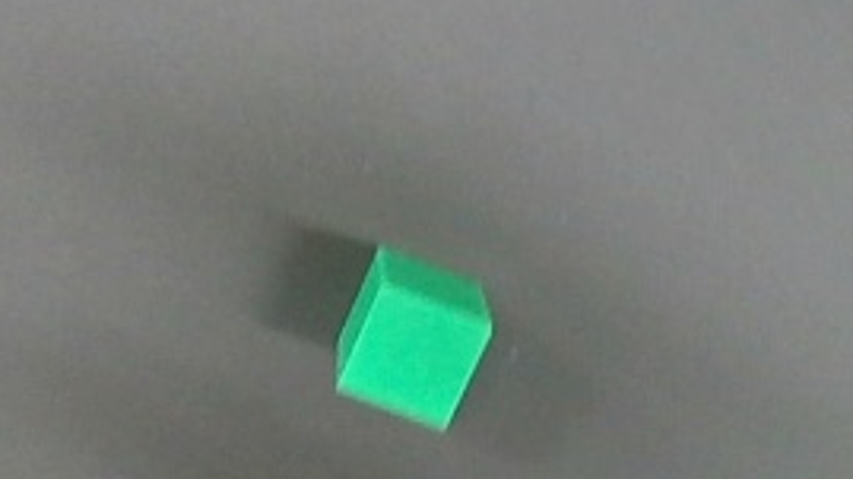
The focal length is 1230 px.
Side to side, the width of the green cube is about 0.039 m.
